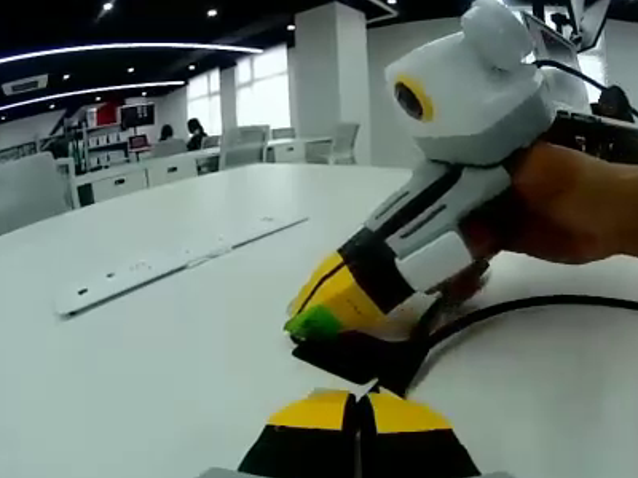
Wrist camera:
1. Depth reading at pixel (496, 174)?
Pixel (496, 174) sits about 133 millimeters away.
2. Give the depth of pixel (635, 260) relative to the camera.
It's about 201 millimeters away.
3. Which is nearest the camera out of pixel (471, 246) and pixel (243, 47)?
Pixel (471, 246) is nearer.
4. Check whether the distance from the camera to pixel (460, 144) is below 300 millimeters. (yes/no)
Yes
5. Tell me how far into the scene pixel (243, 367) sits, measured from the camera.
Estimated at 156 millimeters.
6. Say how far pixel (496, 174) is from pixel (243, 47).
Best guess: 6153 millimeters.
7. how far away is pixel (141, 354) from the camera in this shot
Close to 165 millimeters.
